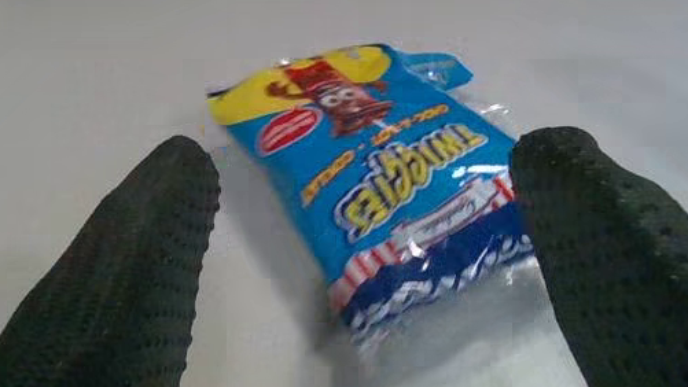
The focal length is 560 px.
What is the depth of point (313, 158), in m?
0.218
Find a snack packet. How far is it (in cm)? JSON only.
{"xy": [390, 176], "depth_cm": 20.5}
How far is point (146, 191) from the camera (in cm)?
8.0
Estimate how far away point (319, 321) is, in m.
0.199
